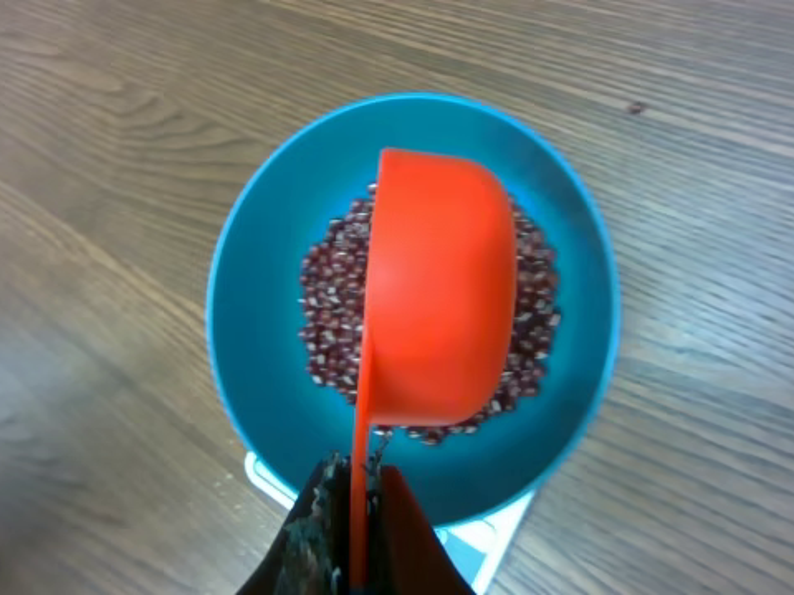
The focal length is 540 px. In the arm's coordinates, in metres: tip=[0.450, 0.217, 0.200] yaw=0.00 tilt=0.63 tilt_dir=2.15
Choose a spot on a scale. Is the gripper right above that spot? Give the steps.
Scale: at (477, 539)
Spot straight below the gripper: (501, 402)
Error right in the picture ~ -0.016 m
Error up in the picture ~ -0.070 m
Picture right, in the arm's axes = (cos(yaw), sin(yaw)) = (cos(0.00), sin(0.00)) = (1.000, 0.000)
Picture up, in the arm's axes = (-sin(yaw), cos(yaw)) = (0.000, 1.000)
Move = error right * picture right + error up * picture up = -0.016 * (1.000, 0.000) + (-0.070) * (0.000, 1.000) = (-0.016, -0.070) m
New position = tip + move = (0.450, 0.217) + (-0.016, -0.070) = (0.434, 0.147) m
Distance to move = sqrt((-0.016)**2 + (-0.070)**2) = 0.072 m
Lined up (within 0.02 m)? 0.072 >= 0.02, so no
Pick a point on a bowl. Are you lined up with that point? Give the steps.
Bowl: at (468, 473)
Spot straight below the gripper: (501, 402)
Error right in the picture ~ -0.010 m
Error up in the picture ~ -0.027 m
Picture right, in the arm's axes = (cos(yaw), sin(yaw)) = (cos(0.00), sin(0.00)) = (1.000, 0.000)
Picture up, in the arm's axes = (-sin(yaw), cos(yaw)) = (0.000, 1.000)
Move = error right * picture right + error up * picture up = -0.010 * (1.000, 0.000) + (-0.027) * (0.000, 1.000) = (-0.010, -0.027) m
New position = tip + move = (0.450, 0.217) + (-0.010, -0.027) = (0.440, 0.190) m
Distance to move = sqrt((-0.010)**2 + (-0.027)**2) = 0.029 m
Lined up (within 0.02 m)? 0.029 >= 0.02, so no
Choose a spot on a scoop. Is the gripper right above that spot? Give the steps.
Scoop: at (439, 290)
Spot straight below the gripper: (501, 402)
Error right in the picture ~ 0.012 m (measured parallel to the ground, though from here the point appears left of the landing spot)
Error up in the picture ~ 0.036 m
Picture right, in the arm's axes = (cos(yaw), sin(yaw)) = (cos(0.00), sin(0.00)) = (1.000, 0.000)
Picture up, in the arm's axes = (-sin(yaw), cos(yaw)) = (0.000, 1.000)
Move = error right * picture right + error up * picture up = 0.012 * (1.000, 0.000) + 0.036 * (0.000, 1.000) = (0.012, 0.036) m
New position = tip + move = (0.450, 0.217) + (0.012, 0.036) = (0.462, 0.253) m
Distance to move = sqrt(0.012**2 + 0.036**2) = 0.038 m
Lined up (within 0.02 m)? 0.038 >= 0.02, so no
